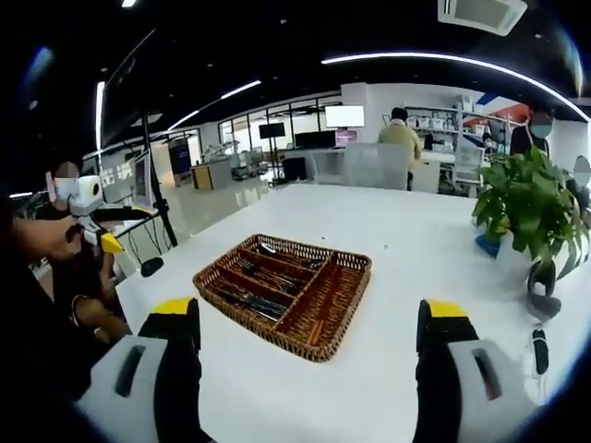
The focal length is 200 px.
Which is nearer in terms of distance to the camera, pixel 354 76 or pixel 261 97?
pixel 354 76

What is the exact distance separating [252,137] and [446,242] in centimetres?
656.4

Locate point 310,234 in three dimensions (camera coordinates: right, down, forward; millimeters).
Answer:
(14, 64, 645)

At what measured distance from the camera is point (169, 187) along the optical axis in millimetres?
5400

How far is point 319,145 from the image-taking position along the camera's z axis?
15.957ft

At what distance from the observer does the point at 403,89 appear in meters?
3.982

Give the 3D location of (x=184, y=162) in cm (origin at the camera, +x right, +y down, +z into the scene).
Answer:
(-418.8, -181.0, 556.8)

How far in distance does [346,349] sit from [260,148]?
629.6 centimetres

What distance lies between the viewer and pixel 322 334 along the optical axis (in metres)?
0.298

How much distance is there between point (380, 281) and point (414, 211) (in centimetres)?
45.5

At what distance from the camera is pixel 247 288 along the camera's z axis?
0.412 m

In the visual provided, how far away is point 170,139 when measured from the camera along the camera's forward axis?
16.705 feet

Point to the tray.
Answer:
(286, 293)

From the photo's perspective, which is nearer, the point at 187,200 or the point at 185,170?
the point at 187,200

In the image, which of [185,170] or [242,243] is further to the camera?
[185,170]

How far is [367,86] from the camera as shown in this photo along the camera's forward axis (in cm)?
435.9

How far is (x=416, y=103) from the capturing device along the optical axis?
3.968 metres

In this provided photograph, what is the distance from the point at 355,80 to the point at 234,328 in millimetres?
5880
